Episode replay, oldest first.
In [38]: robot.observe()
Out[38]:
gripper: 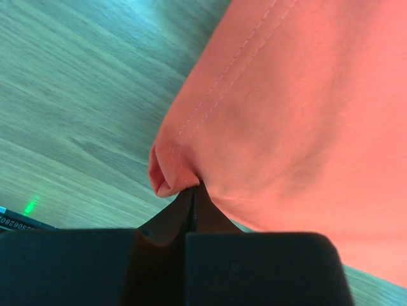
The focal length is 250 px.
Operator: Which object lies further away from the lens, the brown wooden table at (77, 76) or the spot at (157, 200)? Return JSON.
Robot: {"answer": "spot at (157, 200)"}
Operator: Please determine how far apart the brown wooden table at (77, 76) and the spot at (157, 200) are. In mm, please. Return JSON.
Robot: {"answer_mm": 91}
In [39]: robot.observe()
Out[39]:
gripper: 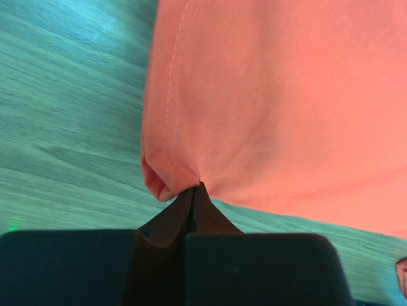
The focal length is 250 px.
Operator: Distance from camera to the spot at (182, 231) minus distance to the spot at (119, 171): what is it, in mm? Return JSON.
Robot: {"answer_mm": -80}
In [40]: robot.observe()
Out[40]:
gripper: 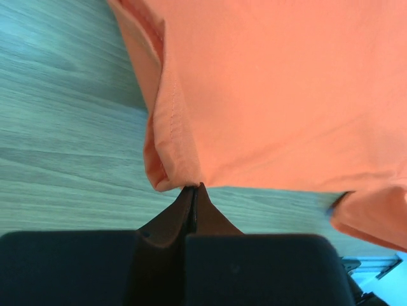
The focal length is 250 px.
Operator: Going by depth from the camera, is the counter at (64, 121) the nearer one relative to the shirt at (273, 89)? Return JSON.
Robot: {"answer": true}
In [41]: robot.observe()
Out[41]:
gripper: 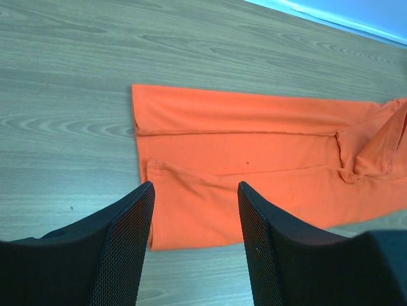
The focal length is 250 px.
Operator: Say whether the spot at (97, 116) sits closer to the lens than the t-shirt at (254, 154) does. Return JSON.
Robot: {"answer": true}
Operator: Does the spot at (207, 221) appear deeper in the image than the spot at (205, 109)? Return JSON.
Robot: {"answer": false}
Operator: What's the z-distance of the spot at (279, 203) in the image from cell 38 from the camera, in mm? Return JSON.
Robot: {"answer_mm": 161}
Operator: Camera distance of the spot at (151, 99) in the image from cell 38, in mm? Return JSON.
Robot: {"answer_mm": 117}
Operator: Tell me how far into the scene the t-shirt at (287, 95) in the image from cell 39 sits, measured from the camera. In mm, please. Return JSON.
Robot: {"answer_mm": 136}
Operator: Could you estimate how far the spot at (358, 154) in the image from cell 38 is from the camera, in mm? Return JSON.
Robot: {"answer_mm": 129}
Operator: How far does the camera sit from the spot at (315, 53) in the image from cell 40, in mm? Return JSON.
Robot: {"answer_mm": 195}
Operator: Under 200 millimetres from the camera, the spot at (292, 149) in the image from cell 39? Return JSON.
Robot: {"answer": true}
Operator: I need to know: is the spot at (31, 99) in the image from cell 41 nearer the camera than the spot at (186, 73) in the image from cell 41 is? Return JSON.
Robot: {"answer": true}
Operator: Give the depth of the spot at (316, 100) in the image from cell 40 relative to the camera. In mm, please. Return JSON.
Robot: {"answer_mm": 226}
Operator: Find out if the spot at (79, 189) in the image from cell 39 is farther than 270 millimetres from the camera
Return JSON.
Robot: {"answer": false}
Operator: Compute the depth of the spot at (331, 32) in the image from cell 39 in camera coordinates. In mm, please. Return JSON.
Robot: {"answer_mm": 116}
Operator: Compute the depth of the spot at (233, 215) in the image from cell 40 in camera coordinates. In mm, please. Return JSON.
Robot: {"answer_mm": 300}
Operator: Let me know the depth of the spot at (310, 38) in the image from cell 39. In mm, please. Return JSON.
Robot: {"answer_mm": 116}
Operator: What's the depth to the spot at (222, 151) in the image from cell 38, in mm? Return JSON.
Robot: {"answer_mm": 134}
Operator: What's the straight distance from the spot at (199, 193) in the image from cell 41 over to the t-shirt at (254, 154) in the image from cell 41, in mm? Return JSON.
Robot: {"answer_mm": 118}
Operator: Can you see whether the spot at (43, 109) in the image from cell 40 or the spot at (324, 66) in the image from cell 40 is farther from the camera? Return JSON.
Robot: {"answer": "spot at (324, 66) in the image from cell 40"}
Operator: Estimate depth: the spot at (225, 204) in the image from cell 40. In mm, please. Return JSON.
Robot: {"answer_mm": 282}
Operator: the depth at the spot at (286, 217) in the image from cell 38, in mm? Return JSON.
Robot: {"answer_mm": 170}
